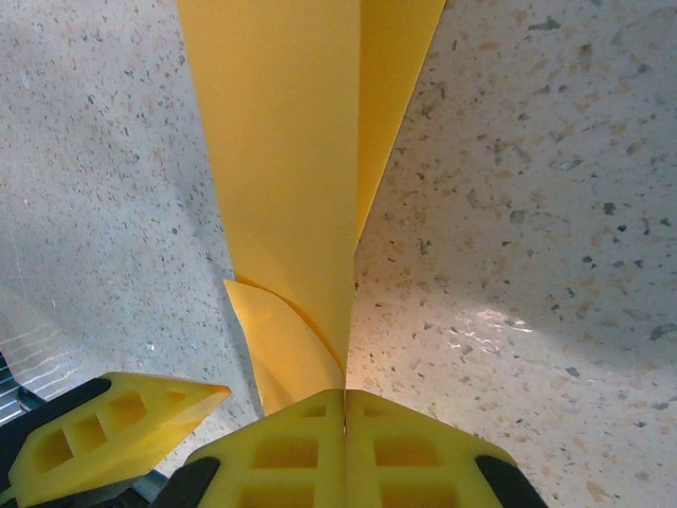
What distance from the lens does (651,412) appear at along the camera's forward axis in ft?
0.298

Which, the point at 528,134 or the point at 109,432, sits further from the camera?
the point at 109,432

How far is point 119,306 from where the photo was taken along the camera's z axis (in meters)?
0.256

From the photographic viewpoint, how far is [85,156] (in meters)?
0.214

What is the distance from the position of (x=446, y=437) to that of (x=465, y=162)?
6.1cm

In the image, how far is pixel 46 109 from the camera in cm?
22.4

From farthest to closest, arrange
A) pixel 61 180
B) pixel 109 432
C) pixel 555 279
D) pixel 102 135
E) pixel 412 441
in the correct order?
pixel 61 180 > pixel 102 135 > pixel 109 432 > pixel 555 279 > pixel 412 441

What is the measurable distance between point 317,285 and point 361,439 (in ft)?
0.234

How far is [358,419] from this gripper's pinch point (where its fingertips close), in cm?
1.8

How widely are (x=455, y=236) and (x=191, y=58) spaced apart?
10.6 cm

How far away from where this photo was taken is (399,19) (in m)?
0.093

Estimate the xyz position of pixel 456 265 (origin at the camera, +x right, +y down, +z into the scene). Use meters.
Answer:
(0.030, 0.002, 0.108)

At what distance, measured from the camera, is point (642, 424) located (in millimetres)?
93

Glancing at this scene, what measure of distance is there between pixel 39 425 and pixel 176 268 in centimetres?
8.4

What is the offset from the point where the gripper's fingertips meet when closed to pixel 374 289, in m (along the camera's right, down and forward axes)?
(0.009, -0.025, 0.034)

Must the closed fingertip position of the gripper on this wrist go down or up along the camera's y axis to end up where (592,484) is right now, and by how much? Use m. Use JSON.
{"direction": "down", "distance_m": 0.023}

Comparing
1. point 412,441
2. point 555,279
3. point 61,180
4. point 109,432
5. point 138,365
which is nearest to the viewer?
point 412,441

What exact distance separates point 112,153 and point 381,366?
0.160 m

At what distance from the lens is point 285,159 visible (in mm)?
124

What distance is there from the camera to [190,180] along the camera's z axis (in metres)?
0.165

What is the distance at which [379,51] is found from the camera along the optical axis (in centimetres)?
9.7

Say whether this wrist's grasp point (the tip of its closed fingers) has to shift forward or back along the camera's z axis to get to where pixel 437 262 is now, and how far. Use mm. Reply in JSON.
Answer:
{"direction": "forward", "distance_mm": 18}

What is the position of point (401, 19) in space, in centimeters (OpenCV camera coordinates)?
(1.4, -5.4, 9.3)

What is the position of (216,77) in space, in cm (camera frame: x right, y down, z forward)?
(-4.0, -5.8, 13.2)

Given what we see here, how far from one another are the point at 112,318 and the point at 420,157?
0.806 feet

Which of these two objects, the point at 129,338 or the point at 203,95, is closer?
the point at 203,95

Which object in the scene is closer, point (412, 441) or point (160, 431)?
point (412, 441)
